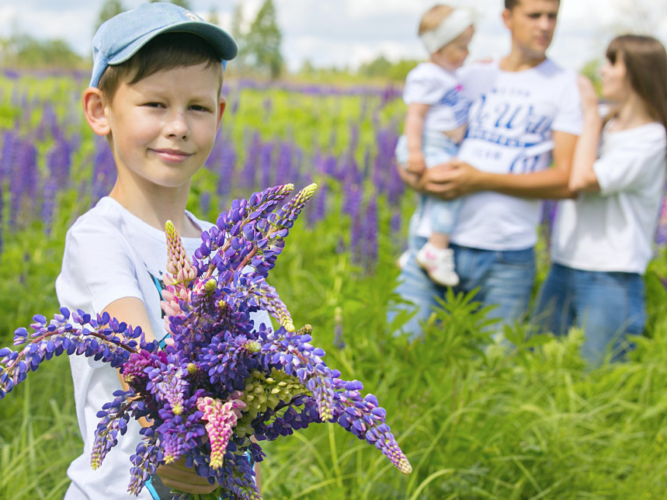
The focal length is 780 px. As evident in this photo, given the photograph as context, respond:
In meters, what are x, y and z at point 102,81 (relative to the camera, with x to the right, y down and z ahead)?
(-0.46, -0.33, 1.54)

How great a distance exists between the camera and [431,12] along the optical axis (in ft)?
12.7

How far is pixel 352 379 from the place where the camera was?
265 cm

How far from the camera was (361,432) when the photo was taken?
888 mm

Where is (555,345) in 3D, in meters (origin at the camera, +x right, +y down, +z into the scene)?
(1.07, 0.46, 3.73)

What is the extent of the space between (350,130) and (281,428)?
26.2ft

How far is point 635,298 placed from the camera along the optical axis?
13.0 ft

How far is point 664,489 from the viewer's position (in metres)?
2.84

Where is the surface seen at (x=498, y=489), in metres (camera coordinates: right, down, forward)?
(0.58, 0.85, 2.74)

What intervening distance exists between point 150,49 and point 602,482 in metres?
2.24

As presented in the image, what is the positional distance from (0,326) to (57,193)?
1.58m

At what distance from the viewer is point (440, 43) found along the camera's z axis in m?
3.74

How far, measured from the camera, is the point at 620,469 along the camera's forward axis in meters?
2.95

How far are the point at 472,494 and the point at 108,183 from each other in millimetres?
3037

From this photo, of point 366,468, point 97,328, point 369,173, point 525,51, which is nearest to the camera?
point 97,328

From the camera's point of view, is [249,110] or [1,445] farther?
[249,110]

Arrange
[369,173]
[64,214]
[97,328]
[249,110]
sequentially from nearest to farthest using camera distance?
[97,328] < [64,214] < [369,173] < [249,110]

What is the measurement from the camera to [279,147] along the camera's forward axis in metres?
6.85

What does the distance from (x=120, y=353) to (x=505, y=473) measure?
2114mm

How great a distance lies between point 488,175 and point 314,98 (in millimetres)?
9989

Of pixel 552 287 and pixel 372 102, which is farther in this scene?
pixel 372 102

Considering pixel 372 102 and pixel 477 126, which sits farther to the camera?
pixel 372 102

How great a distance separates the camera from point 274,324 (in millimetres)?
3234
